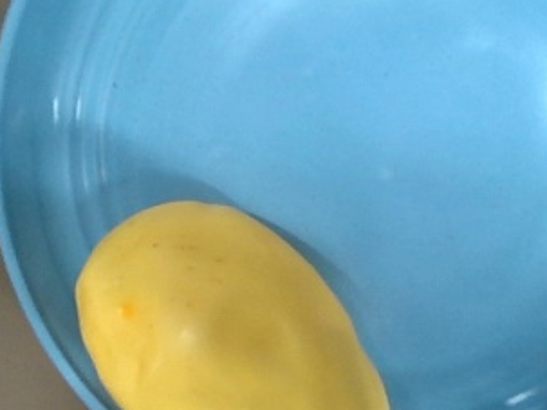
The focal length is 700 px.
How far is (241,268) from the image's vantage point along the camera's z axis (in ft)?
0.53

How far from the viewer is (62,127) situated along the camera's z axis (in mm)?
183

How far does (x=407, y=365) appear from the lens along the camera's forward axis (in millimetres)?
201

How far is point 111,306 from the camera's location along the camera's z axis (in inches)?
6.41

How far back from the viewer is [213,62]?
0.600 feet

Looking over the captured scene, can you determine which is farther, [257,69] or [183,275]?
[257,69]

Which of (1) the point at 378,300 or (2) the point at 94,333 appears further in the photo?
(1) the point at 378,300

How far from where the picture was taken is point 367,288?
196mm

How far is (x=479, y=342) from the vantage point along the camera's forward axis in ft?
0.65

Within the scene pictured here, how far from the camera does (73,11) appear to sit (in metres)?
0.17

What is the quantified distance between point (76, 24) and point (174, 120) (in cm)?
3.4

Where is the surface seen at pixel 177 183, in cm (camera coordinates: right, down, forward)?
(-2.6, -0.6, 19.1)

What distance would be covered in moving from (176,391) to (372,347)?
6.7 cm

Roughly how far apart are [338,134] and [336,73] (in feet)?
0.05

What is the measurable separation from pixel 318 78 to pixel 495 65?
4.6 centimetres

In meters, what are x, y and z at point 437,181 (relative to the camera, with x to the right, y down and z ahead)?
(0.044, -0.006, 0.187)

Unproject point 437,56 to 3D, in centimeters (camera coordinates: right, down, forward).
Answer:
(4.2, -3.8, 17.9)

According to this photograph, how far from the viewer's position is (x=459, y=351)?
198 mm

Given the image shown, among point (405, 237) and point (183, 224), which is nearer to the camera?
point (183, 224)
